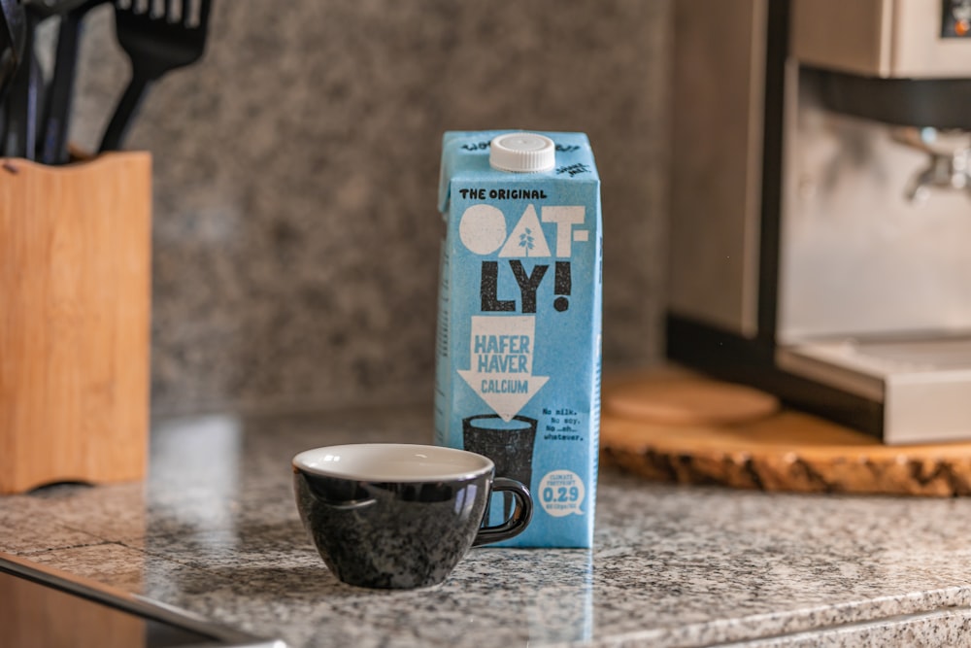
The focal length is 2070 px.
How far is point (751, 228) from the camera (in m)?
1.574
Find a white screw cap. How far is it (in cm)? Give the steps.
Position in the image: (522, 153)
Endpoints: (488, 152), (555, 153)
Size in the image = √((555 − 488)² + (153 − 152)²) = 67 px
Physical size ≈ 3.7 cm
Distance from the camera = focal length × physical size ÷ size in the image = 2070 × 3.7 ÷ 67 = 114.3 cm
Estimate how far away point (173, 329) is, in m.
1.585
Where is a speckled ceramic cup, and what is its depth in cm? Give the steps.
Position in the image: (400, 509)
Endpoints: (297, 507), (530, 513)
Size in the image = √((530 − 297)² + (513 − 507)²) = 233 px
Physical size ≈ 12.2 cm
Distance from the camera = focal length × physical size ÷ size in the image = 2070 × 12.2 ÷ 233 = 108.4 cm
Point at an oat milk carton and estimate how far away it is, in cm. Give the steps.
Position in the image: (522, 321)
Endpoints: (508, 131), (540, 545)
Size in the image = √((540 − 508)² + (545 − 131)²) = 415 px
Physical size ≈ 23.2 cm
Distance from the camera = focal length × physical size ÷ size in the image = 2070 × 23.2 ÷ 415 = 115.7 cm
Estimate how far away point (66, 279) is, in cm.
130.7
